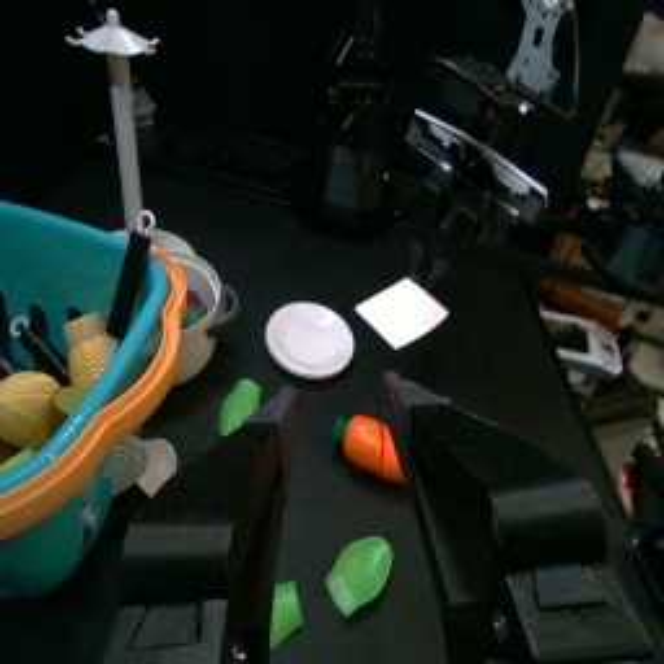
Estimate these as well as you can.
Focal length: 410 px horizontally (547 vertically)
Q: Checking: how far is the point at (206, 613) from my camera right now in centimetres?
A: Its depth is about 6.8 cm.
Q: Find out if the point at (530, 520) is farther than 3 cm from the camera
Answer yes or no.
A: yes
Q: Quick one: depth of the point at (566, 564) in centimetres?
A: I'd say 7.2 cm.
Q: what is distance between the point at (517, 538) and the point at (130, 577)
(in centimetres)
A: My estimate is 6.7 cm.
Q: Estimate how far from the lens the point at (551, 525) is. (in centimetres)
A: Depth: 7.2 cm.
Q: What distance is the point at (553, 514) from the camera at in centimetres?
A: The camera is 7.2 cm from the point at (553, 514).
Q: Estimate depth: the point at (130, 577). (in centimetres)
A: The camera is 6.8 cm from the point at (130, 577).
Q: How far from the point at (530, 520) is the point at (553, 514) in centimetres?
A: About 0.4 cm.
